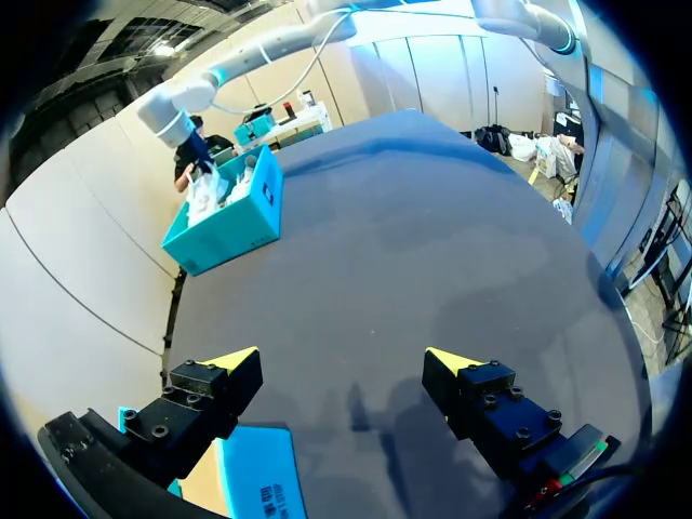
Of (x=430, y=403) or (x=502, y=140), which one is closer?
(x=430, y=403)

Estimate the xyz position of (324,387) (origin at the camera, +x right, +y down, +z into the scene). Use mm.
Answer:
(-27, 177, 296)

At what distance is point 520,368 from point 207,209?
0.756 metres

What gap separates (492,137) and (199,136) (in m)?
2.427

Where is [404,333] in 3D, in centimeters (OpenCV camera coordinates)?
(8.9, 9.9, 31.3)

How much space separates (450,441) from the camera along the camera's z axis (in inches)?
7.88

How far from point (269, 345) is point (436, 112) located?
2.415 m

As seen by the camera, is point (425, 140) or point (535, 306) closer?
point (535, 306)

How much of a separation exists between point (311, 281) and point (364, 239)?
132mm

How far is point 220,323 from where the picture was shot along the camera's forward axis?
42.6cm

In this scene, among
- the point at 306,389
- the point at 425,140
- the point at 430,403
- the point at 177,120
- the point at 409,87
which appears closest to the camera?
the point at 430,403

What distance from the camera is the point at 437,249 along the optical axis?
38.3 centimetres

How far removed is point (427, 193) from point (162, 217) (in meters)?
2.479

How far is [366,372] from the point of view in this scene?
29.5 cm

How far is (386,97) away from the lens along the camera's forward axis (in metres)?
1.729

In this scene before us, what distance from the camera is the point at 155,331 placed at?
132.7 centimetres

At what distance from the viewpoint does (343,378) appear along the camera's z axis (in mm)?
298

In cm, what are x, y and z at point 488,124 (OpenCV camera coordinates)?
(157.3, -152.7, 176.7)

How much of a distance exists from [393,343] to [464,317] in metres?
0.113

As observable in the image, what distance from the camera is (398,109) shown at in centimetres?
179.1

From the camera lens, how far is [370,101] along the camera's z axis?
177.5 cm

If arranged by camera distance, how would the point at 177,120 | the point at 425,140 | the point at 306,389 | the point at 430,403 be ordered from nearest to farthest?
the point at 430,403 → the point at 306,389 → the point at 177,120 → the point at 425,140

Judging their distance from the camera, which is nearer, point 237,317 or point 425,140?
point 237,317
